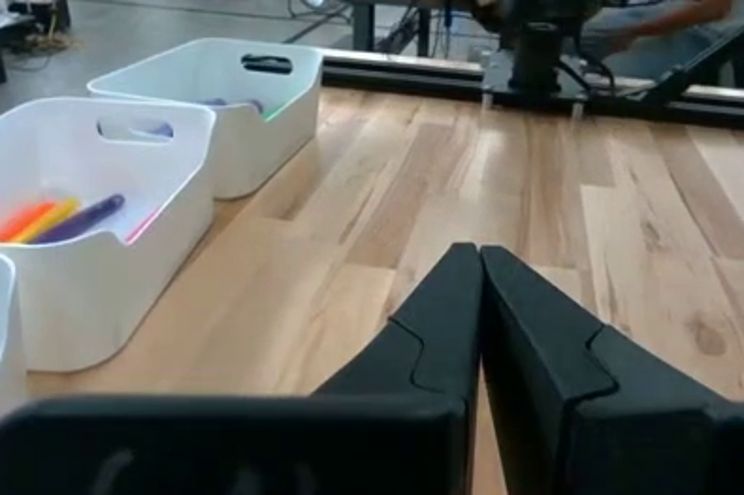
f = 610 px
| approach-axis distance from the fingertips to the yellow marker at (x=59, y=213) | 0.298 metres |
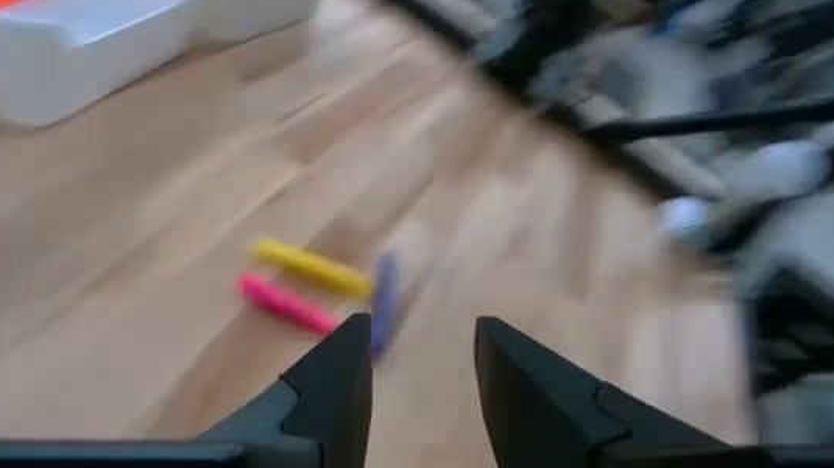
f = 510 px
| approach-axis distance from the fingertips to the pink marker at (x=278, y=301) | 0.183 metres |
